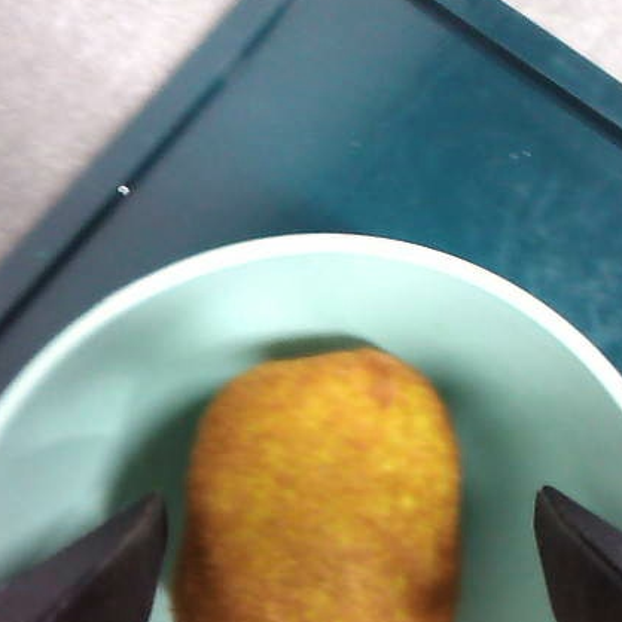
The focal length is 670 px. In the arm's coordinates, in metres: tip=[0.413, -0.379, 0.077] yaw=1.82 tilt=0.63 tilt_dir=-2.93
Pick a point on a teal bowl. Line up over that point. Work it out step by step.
Teal bowl: at (566, 421)
Spot straight below the gripper: (359, 510)
Gap right in the picture ≈ 0.037 m
Gap up in the picture ≈ 0.015 m
Picture right, in the arm's axes = (cos(yaw), sin(yaw)) = (cos(1.82), sin(1.82)) = (-0.247, 0.969)
Picture up, in the arm's axes = (-sin(yaw), cos(yaw)) = (-0.969, -0.247)
Move = gap right × picture right + gap up × picture up = 0.037 × (-0.247, 0.969) + 0.015 × (-0.969, -0.247) = (-0.024, 0.032) m
Goal = tip + move = (0.413, -0.379) + (-0.024, 0.032) = (0.389, -0.347) m
Length of the move = √((-0.024)² + 0.032²) = 0.040 m
Lined up already (within 0.02 m)? 0.040 ≥ 0.02, so no
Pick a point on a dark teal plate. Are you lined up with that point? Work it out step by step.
Dark teal plate: at (462, 155)
Spot straight below the gripper: (359, 510)
Gap right in the picture ≈ 0.029 m
Gap up in the picture ≈ 0.095 m
Picture right, in the arm's axes = (cos(yaw), sin(yaw)) = (cos(1.82), sin(1.82)) = (-0.247, 0.969)
Picture up, in the arm's axes = (-sin(yaw), cos(yaw)) = (-0.969, -0.247)
Move = gap right × picture right + gap up × picture up = 0.029 × (-0.247, 0.969) + 0.095 × (-0.969, -0.247) = (-0.099, 0.005) m
Goal = tip + move = (0.413, -0.379) + (-0.099, 0.005) = (0.314, -0.374) m
Length of the move = √((-0.099)² + 0.005²) = 0.099 m
Lined up (within 0.02 m)? 0.099 ≥ 0.02, so no
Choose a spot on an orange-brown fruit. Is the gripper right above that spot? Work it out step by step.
Orange-brown fruit: at (320, 527)
Spot straight below the gripper: (359, 510)
Gap right in the picture ≈ -0.007 m
Gap up in the picture ≈ -0.002 m
Picture right, in the arm's axes = (cos(yaw), sin(yaw)) = (cos(1.82), sin(1.82)) = (-0.247, 0.969)
Picture up, in the arm's axes = (-sin(yaw), cos(yaw)) = (-0.969, -0.247)
Move = gap right × picture right + gap up × picture up = -0.007 × (-0.247, 0.969) + (-0.002) × (-0.969, -0.247) = (0.004, -0.006) m
Goal = tip + move = (0.413, -0.379) + (0.004, -0.006) = (0.417, -0.385) m
Length of the move = √(0.004² + (-0.006)²) = 0.007 m
Lined up (within 0.02 m)? 0.007 < 0.02, so yes
